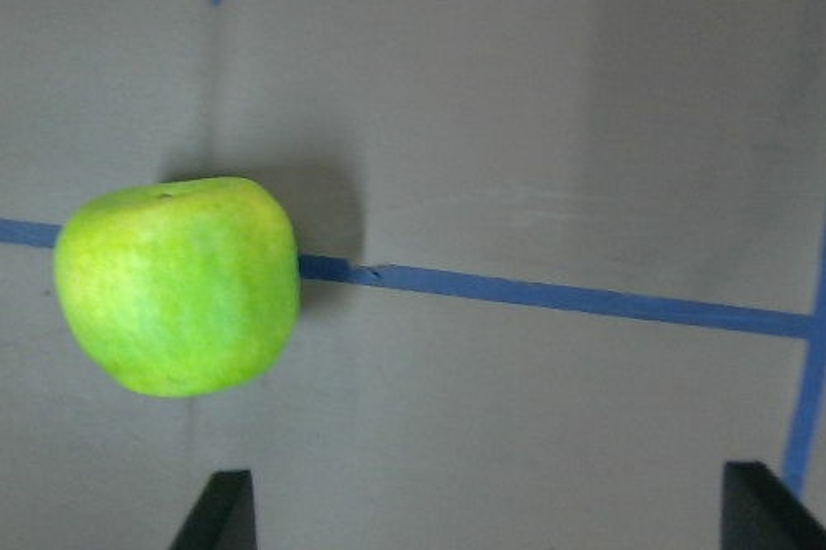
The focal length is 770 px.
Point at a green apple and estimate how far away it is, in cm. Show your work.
Position in the image: (179, 271)
Opposite edges: (60, 302), (298, 276)
Span in the image = sqrt((298 - 60)^2 + (302 - 276)^2) = 239 px
True span ≈ 8.0 cm
Depth = focal length * true span / span in the image = 770 * 8.0 / 239 = 25.8 cm
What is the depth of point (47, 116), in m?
0.31
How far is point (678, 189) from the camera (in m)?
0.30
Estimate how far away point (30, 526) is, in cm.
33.9
